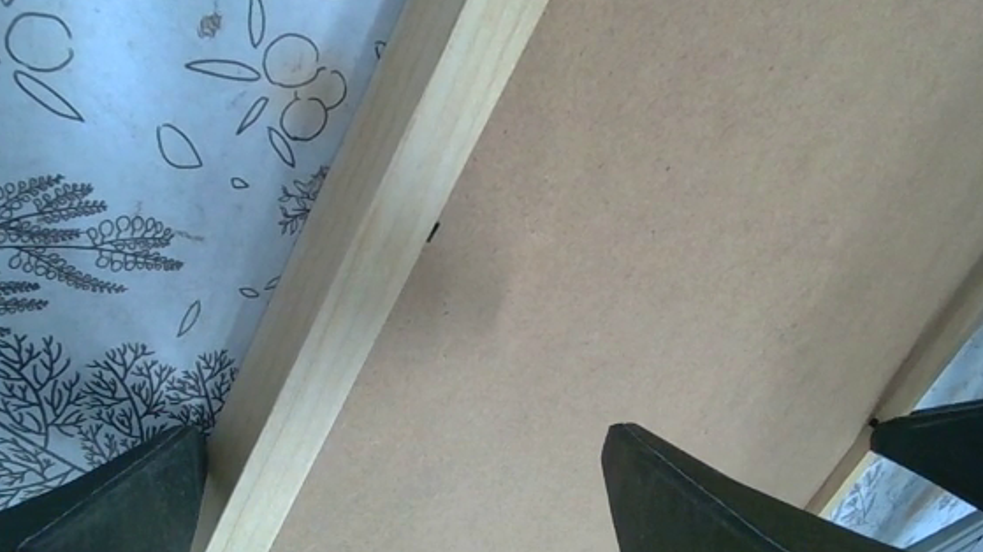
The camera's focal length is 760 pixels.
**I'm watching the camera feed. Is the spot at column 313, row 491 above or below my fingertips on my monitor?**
Below.

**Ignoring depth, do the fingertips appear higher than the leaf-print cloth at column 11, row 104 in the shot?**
No.

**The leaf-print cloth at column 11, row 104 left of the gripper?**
Yes.

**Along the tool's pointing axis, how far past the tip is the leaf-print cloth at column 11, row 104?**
About 9 mm.

